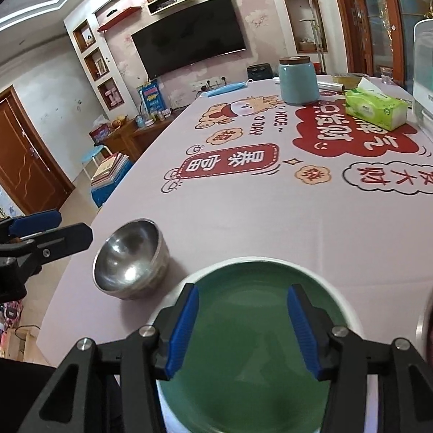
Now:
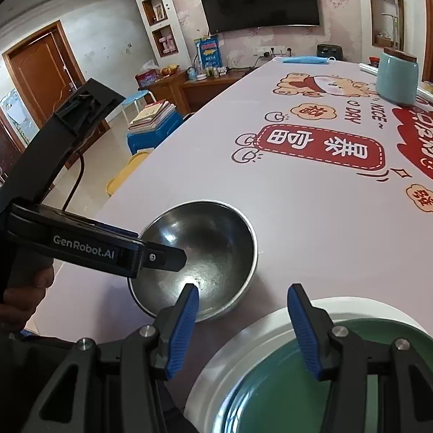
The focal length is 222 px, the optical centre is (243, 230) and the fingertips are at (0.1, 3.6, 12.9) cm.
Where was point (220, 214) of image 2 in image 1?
[140, 226]
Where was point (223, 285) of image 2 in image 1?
[148, 268]
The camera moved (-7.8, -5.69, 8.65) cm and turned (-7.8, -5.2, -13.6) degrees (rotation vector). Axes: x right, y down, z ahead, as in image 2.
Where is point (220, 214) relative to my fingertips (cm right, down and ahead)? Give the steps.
Same point in image 1: (140, 226)
Lens distortion: too large to triangulate
Depth by eye ≈ 19.1 cm
Right of the camera = (x − centre x) × depth / focal length = (220 − 243) × 19.1 / 222 = -2.0 cm
Down from the camera = (y − centre y) × depth / focal length = (214 − 230) × 19.1 / 222 = -1.4 cm
From the fingertips = (right, down, depth) − fingertips = (-2.0, -1.4, 19.1) − (0.1, 3.6, 12.9) = (-2.1, -5.0, 6.2) cm
Between the fingers? no
